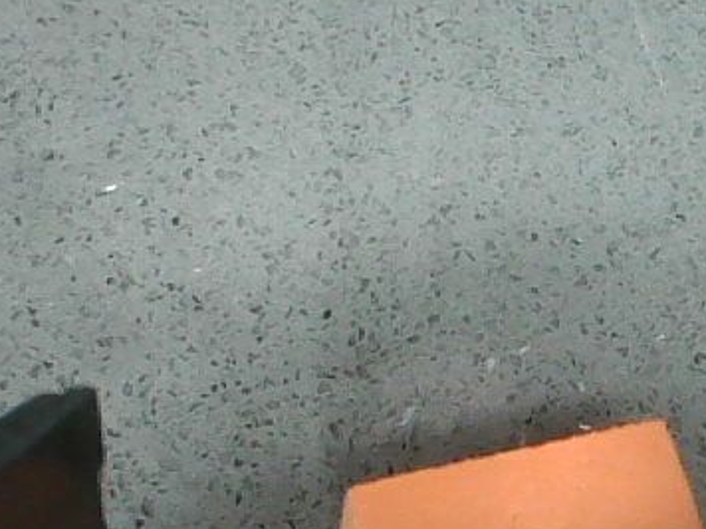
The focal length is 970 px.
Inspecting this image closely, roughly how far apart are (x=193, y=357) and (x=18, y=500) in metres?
0.154

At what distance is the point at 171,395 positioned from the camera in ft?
0.772

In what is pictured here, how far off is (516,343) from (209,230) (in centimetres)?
8.3

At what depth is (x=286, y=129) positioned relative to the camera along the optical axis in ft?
0.869

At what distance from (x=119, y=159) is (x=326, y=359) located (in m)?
0.076

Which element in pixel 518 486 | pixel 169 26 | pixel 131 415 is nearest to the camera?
pixel 518 486

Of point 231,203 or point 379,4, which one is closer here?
point 231,203

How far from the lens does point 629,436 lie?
17.3 centimetres

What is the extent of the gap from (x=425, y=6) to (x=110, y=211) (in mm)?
107

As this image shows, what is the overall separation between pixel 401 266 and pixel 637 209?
2.66 inches

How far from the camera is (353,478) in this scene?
0.751 feet

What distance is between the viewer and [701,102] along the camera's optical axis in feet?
0.898

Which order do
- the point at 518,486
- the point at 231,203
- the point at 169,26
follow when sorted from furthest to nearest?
the point at 169,26 > the point at 231,203 > the point at 518,486

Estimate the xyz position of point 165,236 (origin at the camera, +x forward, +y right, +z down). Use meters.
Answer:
(0.251, -0.047, -0.007)

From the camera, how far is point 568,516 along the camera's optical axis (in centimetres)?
16.7

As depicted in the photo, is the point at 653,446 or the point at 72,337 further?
the point at 72,337

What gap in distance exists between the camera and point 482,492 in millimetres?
169

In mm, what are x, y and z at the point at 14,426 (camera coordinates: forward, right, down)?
(90, -30, 14)

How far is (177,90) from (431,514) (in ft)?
0.488

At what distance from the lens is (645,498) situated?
0.552ft

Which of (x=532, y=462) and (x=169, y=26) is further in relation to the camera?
(x=169, y=26)

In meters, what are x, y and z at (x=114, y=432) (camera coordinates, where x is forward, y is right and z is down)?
(0.232, -0.054, 0.038)

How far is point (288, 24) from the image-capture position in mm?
279
